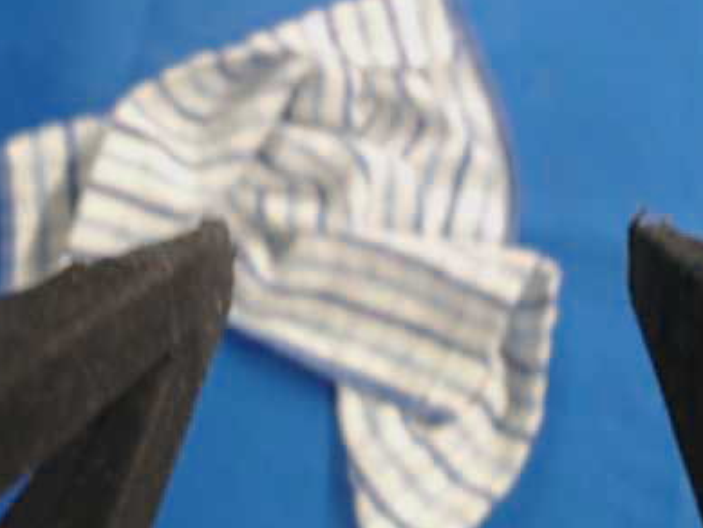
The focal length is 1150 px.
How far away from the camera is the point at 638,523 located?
45.2 cm

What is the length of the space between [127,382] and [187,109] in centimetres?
41.4

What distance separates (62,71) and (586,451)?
0.995ft

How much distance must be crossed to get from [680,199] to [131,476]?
0.425m

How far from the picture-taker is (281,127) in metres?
0.518

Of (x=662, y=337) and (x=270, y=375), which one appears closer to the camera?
(x=662, y=337)

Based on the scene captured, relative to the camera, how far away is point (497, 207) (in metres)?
0.510

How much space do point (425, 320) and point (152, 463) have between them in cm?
33.6

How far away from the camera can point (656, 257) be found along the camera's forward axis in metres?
0.147

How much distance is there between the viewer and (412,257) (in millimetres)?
481

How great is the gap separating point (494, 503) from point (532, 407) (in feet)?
0.138

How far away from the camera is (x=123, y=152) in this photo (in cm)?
51.5

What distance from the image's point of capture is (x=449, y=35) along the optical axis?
1.841 feet

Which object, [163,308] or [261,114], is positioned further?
[261,114]

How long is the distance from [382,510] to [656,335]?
0.301 m

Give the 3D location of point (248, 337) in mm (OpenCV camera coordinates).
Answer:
(-43, 30, 484)

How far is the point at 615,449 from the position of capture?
18.28 inches

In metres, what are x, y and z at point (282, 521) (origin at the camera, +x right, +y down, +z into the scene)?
(-0.026, 0.100, 0.453)

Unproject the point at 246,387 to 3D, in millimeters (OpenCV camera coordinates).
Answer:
(-43, 51, 481)

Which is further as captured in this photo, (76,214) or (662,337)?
(76,214)

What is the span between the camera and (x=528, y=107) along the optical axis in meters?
0.543
